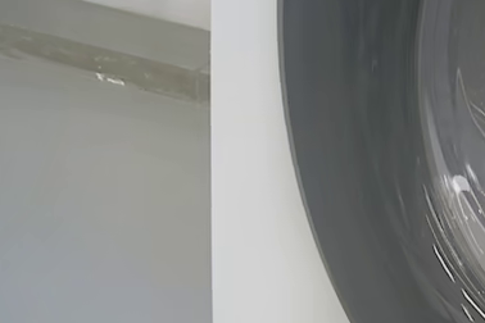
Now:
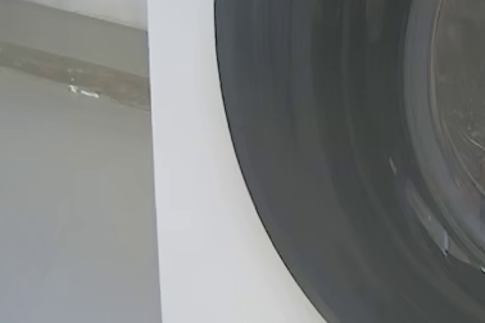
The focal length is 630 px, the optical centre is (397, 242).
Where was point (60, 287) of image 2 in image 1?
[100, 258]
